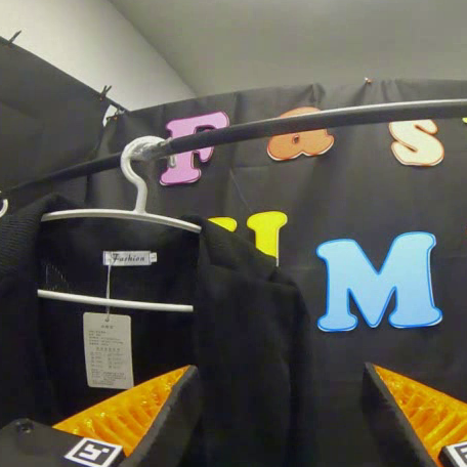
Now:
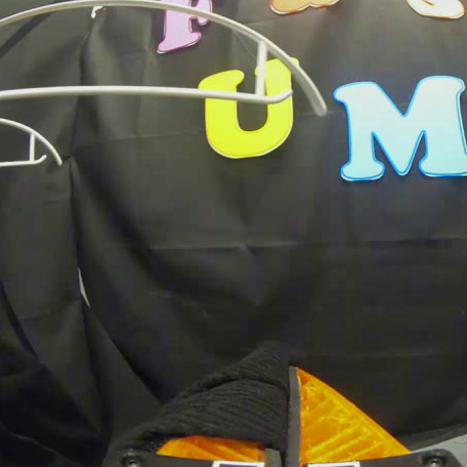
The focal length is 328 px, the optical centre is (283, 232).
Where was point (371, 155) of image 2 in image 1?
[346, 309]
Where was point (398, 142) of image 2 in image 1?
[371, 298]
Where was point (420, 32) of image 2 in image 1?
[401, 181]
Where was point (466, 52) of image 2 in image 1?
[442, 200]
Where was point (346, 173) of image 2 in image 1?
[323, 325]
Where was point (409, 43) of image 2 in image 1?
[390, 194]
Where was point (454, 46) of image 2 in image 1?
[431, 194]
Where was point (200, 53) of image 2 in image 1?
[199, 192]
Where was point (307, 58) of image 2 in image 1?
[296, 210]
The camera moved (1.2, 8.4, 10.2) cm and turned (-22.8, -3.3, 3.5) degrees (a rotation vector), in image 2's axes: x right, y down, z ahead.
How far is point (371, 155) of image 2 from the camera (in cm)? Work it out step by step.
In image 1: (346, 309)
Lens distortion: too large to triangulate
Estimated depth ~ 76.5 cm
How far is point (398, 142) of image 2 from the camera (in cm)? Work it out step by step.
In image 1: (371, 298)
Lens distortion: too large to triangulate
Estimated depth ~ 74.7 cm
